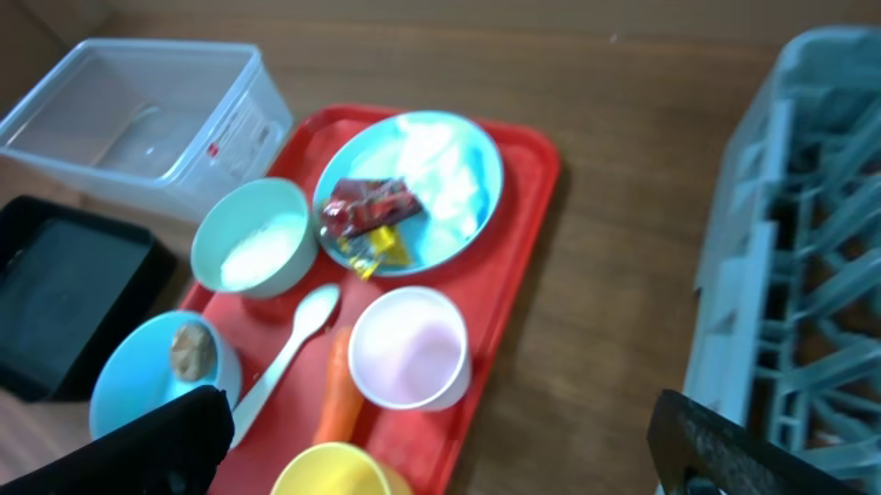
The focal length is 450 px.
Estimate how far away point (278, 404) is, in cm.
37.0
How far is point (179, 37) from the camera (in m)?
0.718
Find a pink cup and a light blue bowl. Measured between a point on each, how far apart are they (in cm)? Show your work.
Pink cup: pixel (408, 345), depth ≈ 34.9 cm
Light blue bowl: pixel (139, 384), depth ≈ 39.0 cm
Offset in the image plane ≈ 24.4 cm
Depth offset = 39.0 − 34.9 = 4.1 cm
Straight-line distance = √(offset in the image plane² + depth offset²) = √(24.4² + 4.1²) = 24.7 cm
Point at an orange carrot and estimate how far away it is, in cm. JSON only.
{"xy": [344, 399], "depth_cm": 32.9}
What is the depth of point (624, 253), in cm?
36.3
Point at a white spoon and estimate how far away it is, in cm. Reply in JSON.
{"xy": [317, 307], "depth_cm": 39.6}
